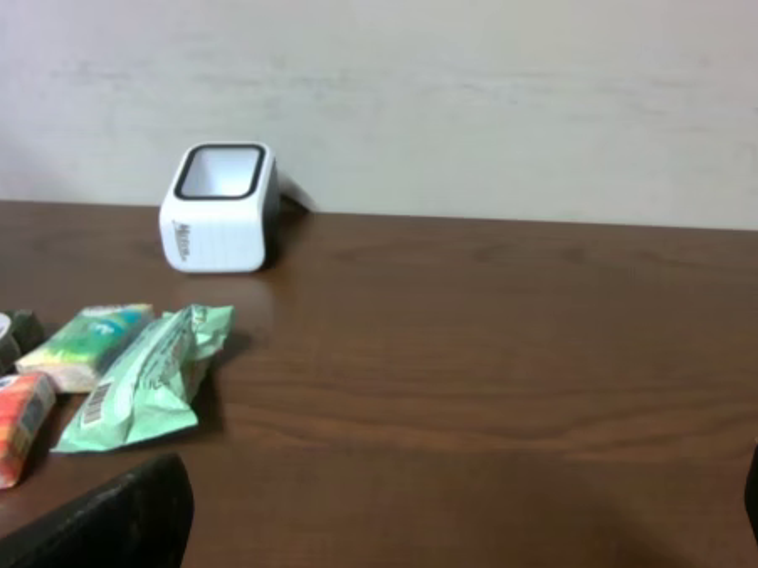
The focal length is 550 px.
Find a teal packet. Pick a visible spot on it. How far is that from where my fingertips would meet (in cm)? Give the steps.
Where the fingertips would meet: at (457, 500), depth ≈ 9.5 cm
Teal packet: at (136, 405), depth ≈ 29.8 cm
Forward = object depth − fingertip depth = 29.8 − 9.5 = 20.3 cm
Right of the fingertips ≈ -17.7 cm
Down from the fingertips ≈ 2.3 cm
Distance = √(forward² + right² + down²) = √(20.3² + (-17.7)² + 2.3²) = 27.0 cm
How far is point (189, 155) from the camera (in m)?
0.51
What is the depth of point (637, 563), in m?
0.26
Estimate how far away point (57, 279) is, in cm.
47.7
